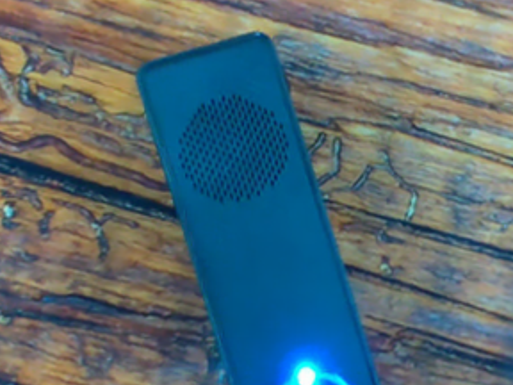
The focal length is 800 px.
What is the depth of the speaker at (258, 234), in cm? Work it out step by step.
Real size ≈ 13.6 cm
Endpoints: (200, 48), (299, 365)
Apparent size = sqrt((299 - 200)^2 + (365 - 48)^2) = 332 px
Depth = focal length * real size / apparent size = 800 * 13.6 / 332 = 32.8 cm
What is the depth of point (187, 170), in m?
0.330
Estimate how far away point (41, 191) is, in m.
0.385
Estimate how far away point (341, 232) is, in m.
0.391
